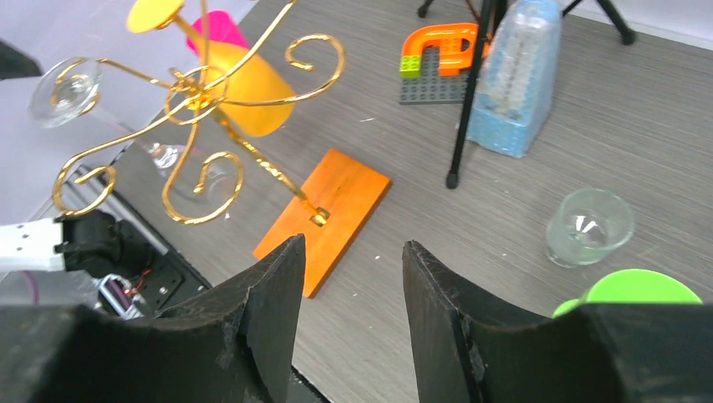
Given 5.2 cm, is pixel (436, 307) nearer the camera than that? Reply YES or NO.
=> NO.
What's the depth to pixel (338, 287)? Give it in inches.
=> Roughly 20.8 in.
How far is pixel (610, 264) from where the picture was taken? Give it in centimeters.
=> Roughly 44.8 cm.
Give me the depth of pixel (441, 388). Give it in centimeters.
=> Roughly 7.9 cm.
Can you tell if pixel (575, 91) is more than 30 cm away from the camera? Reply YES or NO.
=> YES.
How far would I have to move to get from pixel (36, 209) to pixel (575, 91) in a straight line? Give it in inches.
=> Roughly 40.9 in.
